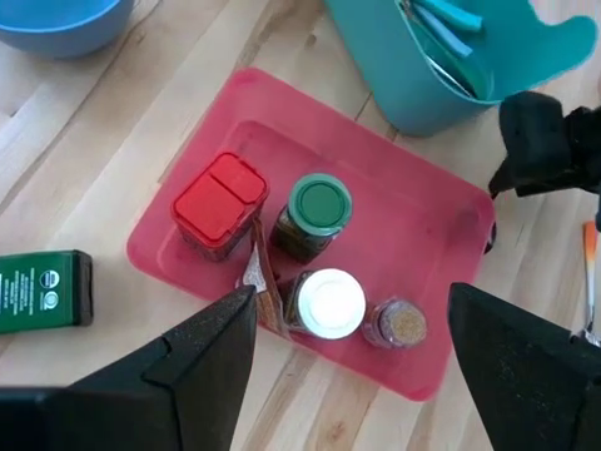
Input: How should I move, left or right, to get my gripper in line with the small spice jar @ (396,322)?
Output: right
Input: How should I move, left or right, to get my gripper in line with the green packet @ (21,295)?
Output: left
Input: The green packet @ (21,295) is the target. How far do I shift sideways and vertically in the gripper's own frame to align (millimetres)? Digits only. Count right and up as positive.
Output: [-225, -88]
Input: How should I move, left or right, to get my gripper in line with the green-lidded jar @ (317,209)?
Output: left
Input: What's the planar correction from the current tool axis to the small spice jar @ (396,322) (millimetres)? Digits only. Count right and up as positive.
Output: [51, -122]
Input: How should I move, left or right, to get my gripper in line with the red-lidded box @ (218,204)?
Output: left
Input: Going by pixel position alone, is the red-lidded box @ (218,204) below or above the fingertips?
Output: above
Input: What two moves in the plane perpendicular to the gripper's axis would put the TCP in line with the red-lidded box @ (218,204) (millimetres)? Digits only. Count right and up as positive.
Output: [-80, -25]
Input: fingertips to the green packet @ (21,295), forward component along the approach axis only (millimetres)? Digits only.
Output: 160
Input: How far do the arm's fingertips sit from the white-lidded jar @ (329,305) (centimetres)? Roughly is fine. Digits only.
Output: 15
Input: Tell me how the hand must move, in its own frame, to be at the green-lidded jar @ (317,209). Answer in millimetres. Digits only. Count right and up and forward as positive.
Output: [-11, -25, 163]
